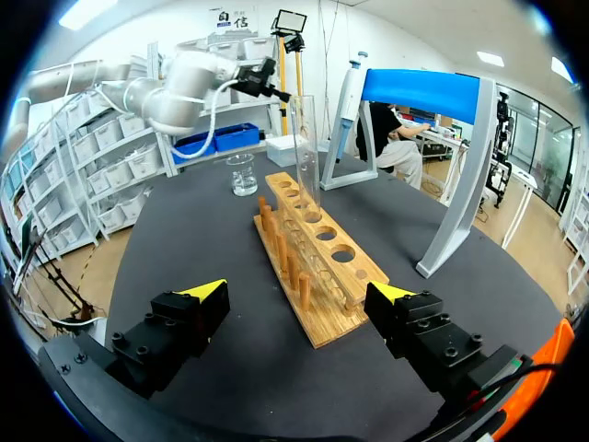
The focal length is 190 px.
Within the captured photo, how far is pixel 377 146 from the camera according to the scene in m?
1.485

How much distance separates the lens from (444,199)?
4.841ft

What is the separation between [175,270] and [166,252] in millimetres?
57

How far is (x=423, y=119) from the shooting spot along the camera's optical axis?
1.517 metres

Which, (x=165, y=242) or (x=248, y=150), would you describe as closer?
(x=165, y=242)

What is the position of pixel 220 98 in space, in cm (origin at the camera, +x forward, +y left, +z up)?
(137.4, 67.6, 100.5)

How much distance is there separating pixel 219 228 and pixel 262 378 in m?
0.269

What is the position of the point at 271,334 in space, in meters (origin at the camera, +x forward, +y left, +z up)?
(0.181, 0.029, -0.130)

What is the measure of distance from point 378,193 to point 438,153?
3502 mm

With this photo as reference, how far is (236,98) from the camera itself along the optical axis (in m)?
1.514

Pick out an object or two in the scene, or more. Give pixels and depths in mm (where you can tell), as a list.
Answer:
- stand [433,97]: 178 mm
- beaker [241,175]
- test tube [307,147]: 162 mm
- rack [317,266]

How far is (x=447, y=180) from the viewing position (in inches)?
53.07

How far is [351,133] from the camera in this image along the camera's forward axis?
8.605ft

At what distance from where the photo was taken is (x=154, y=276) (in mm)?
242

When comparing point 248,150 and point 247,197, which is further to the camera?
point 248,150

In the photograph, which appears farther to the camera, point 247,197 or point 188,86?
point 247,197

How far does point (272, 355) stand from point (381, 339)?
4.57 inches

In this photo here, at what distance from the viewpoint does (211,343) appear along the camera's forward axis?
0.167m
